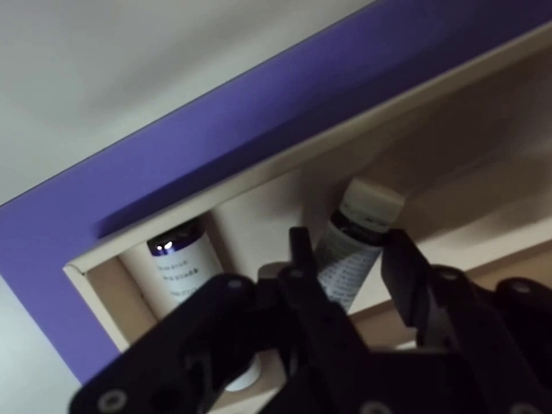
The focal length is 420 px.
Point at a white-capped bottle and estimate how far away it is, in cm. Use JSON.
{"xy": [348, 261], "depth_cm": 15.9}
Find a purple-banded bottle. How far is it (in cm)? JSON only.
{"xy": [184, 261], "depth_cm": 16.9}
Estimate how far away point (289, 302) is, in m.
0.11
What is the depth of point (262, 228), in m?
0.18
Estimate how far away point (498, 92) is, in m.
0.16
